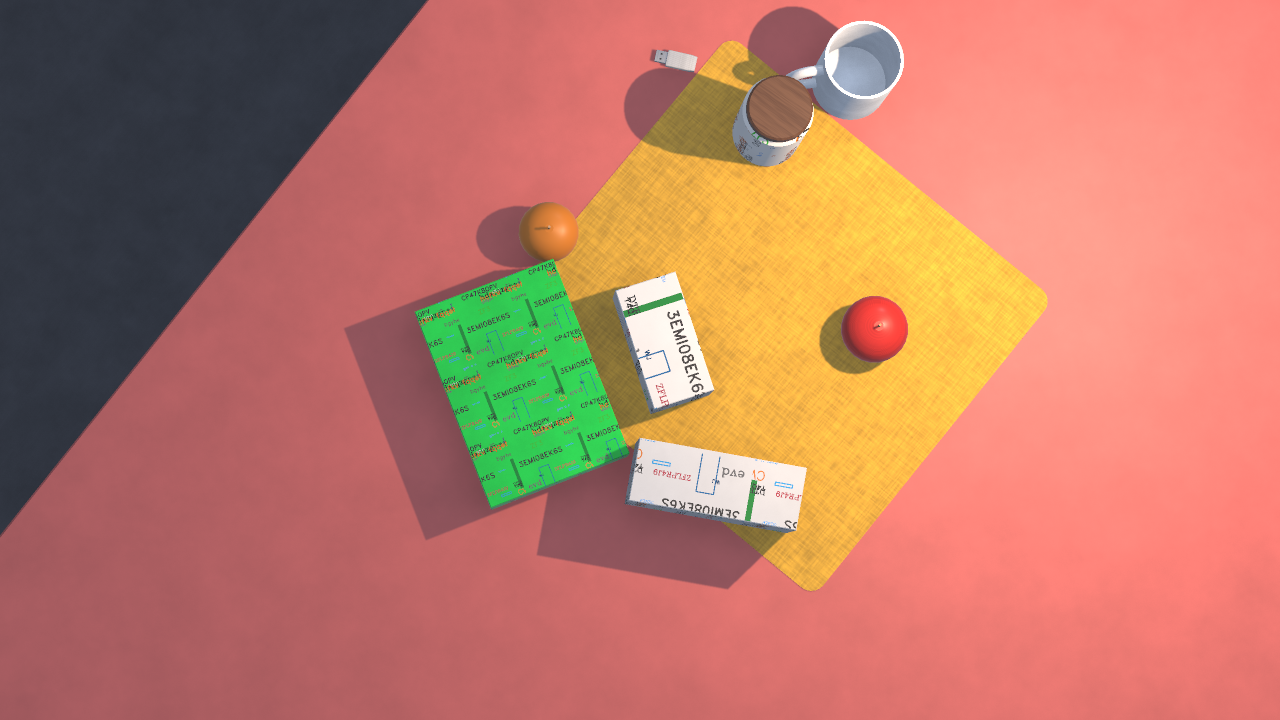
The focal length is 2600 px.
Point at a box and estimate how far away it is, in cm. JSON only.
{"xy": [715, 485], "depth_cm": 253.4}
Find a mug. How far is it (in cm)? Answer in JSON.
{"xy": [855, 70], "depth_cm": 267.1}
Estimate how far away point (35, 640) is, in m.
2.581
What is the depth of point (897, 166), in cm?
266.8
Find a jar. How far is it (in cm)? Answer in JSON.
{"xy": [772, 120], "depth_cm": 252.1}
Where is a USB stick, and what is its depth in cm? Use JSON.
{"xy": [676, 60], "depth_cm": 265.9}
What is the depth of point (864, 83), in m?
2.671
